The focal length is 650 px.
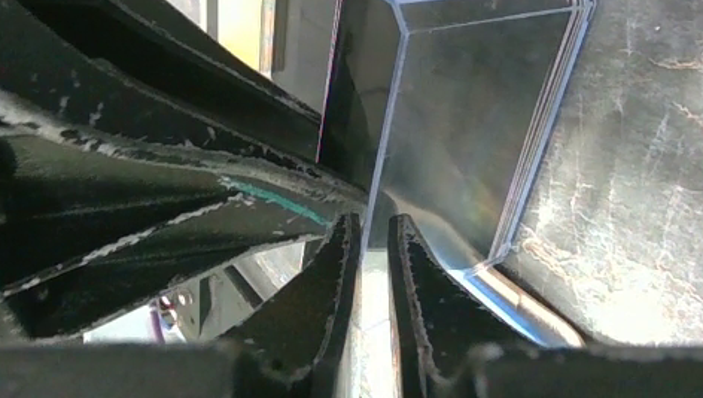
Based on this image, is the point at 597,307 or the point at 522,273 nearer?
the point at 597,307

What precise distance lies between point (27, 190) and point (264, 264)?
0.783ft

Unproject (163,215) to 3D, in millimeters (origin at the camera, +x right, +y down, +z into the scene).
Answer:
(-38, 3, 135)

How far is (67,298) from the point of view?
0.476 ft

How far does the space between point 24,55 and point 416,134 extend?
79mm

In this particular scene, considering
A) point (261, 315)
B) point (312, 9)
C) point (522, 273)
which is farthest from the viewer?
point (312, 9)

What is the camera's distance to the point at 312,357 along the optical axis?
7.3 centimetres

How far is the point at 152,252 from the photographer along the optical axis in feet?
0.492

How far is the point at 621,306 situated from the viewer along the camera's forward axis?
17.0cm

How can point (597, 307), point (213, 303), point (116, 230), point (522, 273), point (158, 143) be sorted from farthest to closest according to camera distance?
point (213, 303), point (522, 273), point (597, 307), point (116, 230), point (158, 143)

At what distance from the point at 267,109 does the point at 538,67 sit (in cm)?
6.7

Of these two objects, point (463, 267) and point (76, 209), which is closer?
point (76, 209)

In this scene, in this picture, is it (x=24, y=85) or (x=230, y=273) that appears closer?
(x=24, y=85)

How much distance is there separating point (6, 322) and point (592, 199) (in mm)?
138

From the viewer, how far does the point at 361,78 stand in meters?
0.138

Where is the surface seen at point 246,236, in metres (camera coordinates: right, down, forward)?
(-0.024, 0.008, 0.153)

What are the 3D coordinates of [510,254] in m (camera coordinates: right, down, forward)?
(0.050, 0.017, 0.200)

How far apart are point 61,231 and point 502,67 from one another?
10.2 cm

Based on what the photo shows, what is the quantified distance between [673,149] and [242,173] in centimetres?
9.8

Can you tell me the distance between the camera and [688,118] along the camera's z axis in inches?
5.51

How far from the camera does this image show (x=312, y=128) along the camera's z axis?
155mm

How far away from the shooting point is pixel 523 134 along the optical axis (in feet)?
0.549

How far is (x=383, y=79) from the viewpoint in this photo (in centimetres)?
13.2
